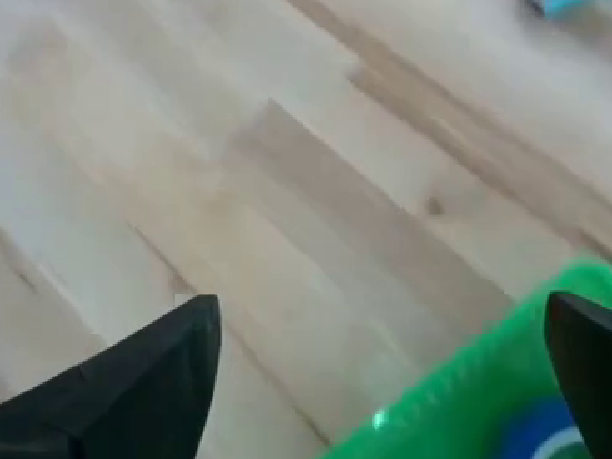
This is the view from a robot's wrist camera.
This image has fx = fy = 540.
line length the surface at (142, 409) to the green basket located at (449, 418) ... 17.2 cm
viewer distance to the surface at (112, 79) ... 28.6 cm
more distant of the surface at (272, 421) / the surface at (142, 409) ... The surface at (272, 421)
3D distance between the surface at (439, 196) and the surface at (112, 79) ... 17.6 cm
